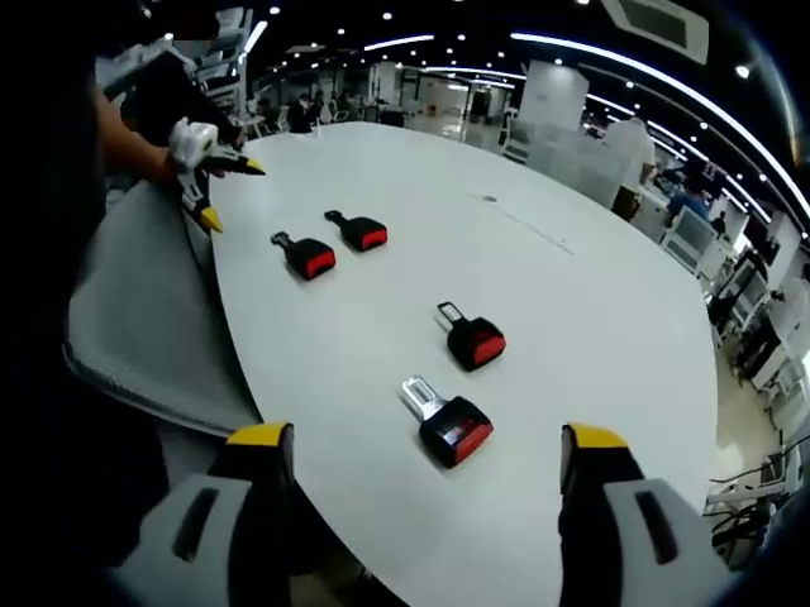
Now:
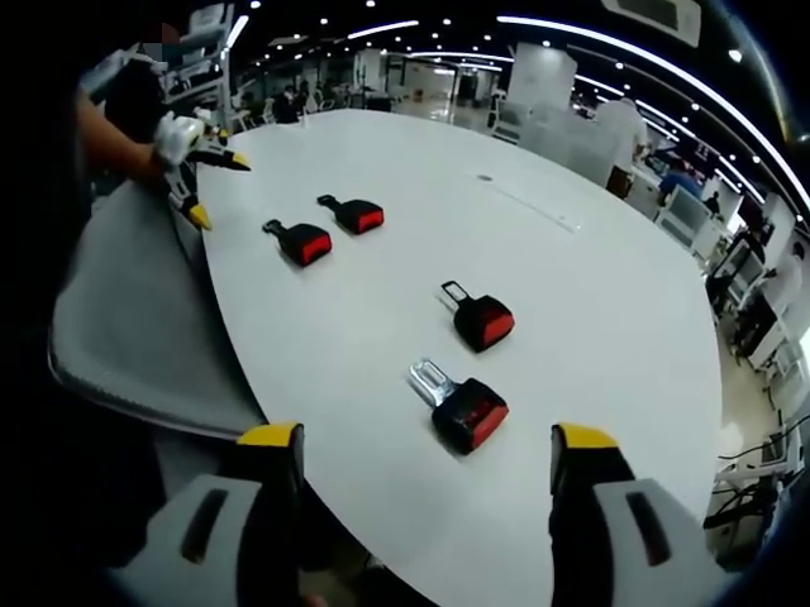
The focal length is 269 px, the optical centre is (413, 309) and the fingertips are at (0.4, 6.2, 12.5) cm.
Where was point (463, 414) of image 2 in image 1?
[448, 429]
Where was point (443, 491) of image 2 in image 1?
[429, 503]
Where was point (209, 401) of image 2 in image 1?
[212, 401]
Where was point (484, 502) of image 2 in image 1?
[467, 516]
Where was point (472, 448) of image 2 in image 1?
[455, 463]
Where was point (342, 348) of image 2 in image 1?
[339, 361]
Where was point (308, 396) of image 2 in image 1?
[306, 405]
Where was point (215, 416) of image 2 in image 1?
[217, 415]
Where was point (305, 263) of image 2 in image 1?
[309, 277]
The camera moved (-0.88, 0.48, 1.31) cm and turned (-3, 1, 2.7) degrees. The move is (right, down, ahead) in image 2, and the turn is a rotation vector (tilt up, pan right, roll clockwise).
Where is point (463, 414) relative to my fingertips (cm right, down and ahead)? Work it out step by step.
Match in image 1: (448, 429)
Lens distortion: small
With the camera's turn undone = (448, 429) rotated by (3, -1, -2.7) degrees = (448, 411)
Parallax in x = 448 − 463 = -15 px
Pixels from centre = 448 − 413 = 35 px
Depth = (focal length × move right − pixels from centre × move ahead) ÷ parallax = (269 × (-0.88) − 35 × 1.31) ÷ (-15) = (-236.72 − 45.85) ÷ (-15) = -282.57 ÷ (-15) = 18.8 cm
Right of the camera ≈ 3.8 cm
Down from the camera ≈ 7.9 cm
From the fingertips = (right, down, depth) − fingertips = (3.8, 7.9, 18.8) − (0.4, 6.2, 12.5) = (3.4, 1.7, 6.3) cm
Would closing now pinch that exact spot? no
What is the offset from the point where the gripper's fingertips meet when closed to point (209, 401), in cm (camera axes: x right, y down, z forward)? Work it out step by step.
Match in image 1: (212, 401)
Lens distortion: too large to triangulate
Depth by eye ≈ 18.7 cm
Right of the camera ≈ -19.2 cm
Down from the camera ≈ 8.6 cm
From the fingertips = (right, down, depth) − fingertips = (-19.2, 8.6, 18.7) − (0.4, 6.2, 12.5) = (-19.6, 2.4, 6.2) cm
Would closing now pinch that exact spot? no
